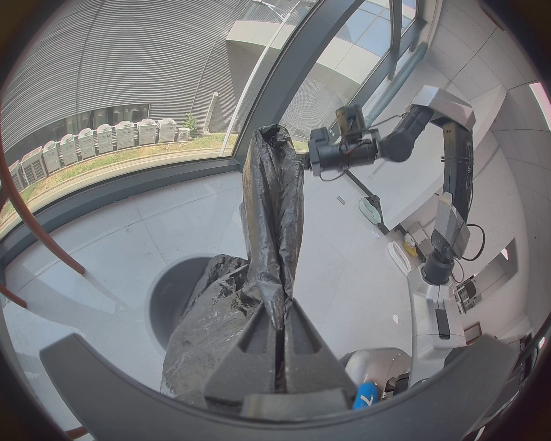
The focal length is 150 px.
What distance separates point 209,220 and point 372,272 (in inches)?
47.29

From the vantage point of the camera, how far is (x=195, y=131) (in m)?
0.611

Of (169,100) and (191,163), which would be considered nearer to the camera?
(169,100)

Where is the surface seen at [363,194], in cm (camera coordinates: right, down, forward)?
(167.9, -50.5, 256.8)

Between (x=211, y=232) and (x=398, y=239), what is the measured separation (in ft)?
9.478

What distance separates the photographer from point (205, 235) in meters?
0.566

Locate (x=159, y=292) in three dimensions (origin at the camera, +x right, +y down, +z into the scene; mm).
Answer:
(-204, 127, 206)

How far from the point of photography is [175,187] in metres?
0.626

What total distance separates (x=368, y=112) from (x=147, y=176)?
2967 mm

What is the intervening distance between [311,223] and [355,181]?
7.822ft

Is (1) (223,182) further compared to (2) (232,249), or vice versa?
(1) (223,182)

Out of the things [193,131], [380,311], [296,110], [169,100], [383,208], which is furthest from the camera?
[383,208]

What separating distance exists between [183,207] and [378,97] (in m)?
3.043

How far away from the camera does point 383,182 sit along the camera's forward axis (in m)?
2.378

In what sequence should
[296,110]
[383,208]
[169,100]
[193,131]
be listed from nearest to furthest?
1. [169,100]
2. [193,131]
3. [296,110]
4. [383,208]

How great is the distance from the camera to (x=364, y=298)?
79.5 centimetres

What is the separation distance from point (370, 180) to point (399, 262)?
1749 mm

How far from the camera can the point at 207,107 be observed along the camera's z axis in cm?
55.1

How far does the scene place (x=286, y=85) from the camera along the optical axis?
1.900 ft

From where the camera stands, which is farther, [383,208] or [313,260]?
[383,208]

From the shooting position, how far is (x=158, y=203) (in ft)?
1.745

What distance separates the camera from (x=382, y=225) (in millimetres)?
1782

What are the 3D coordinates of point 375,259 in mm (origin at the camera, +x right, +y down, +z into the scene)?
(917, 356, 1190)
